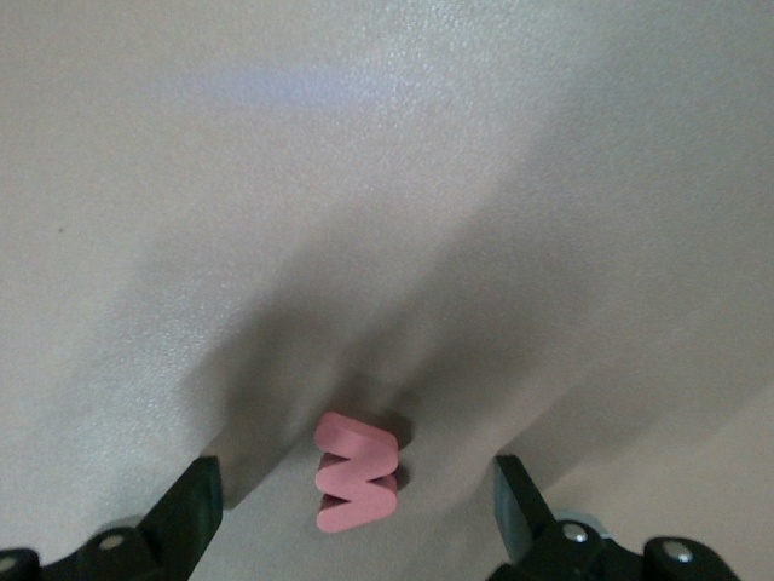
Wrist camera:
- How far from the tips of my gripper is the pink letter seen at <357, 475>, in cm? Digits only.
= 3.0
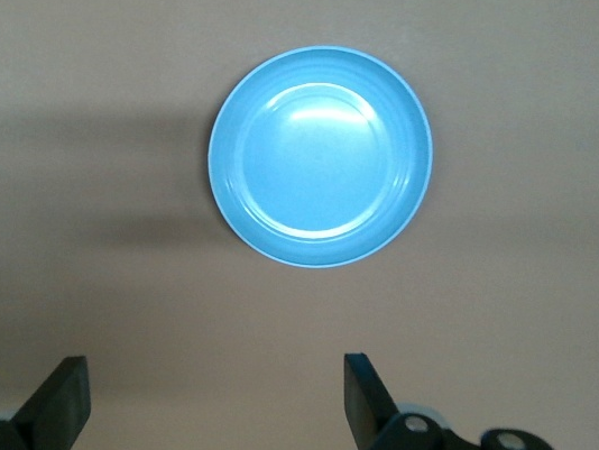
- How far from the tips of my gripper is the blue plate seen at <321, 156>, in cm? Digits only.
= 27.1
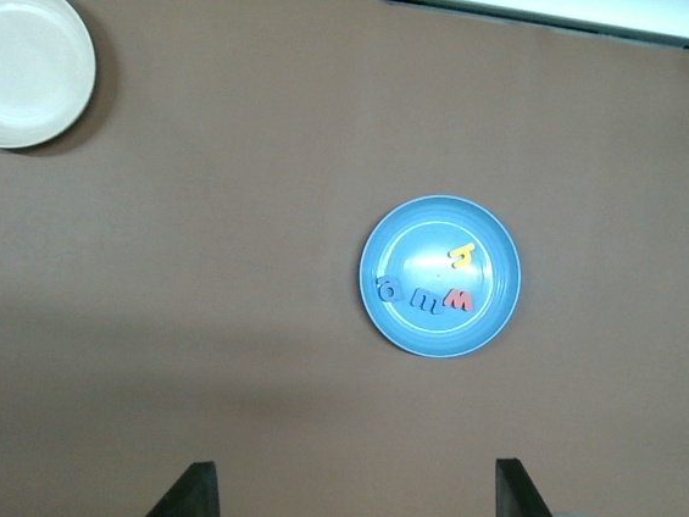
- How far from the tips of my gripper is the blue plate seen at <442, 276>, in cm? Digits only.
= 44.3
